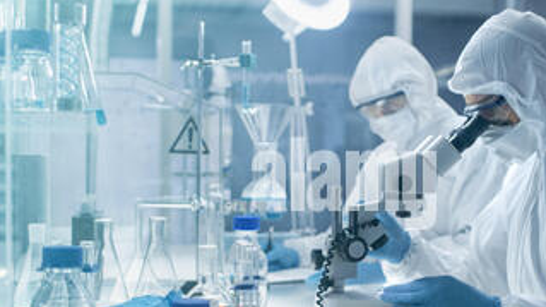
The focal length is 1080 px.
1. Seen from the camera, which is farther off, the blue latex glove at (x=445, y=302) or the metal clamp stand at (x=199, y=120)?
The metal clamp stand
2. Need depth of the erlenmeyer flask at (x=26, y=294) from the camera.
177.7cm
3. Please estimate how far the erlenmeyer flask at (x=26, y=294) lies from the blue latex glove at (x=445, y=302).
69.8cm
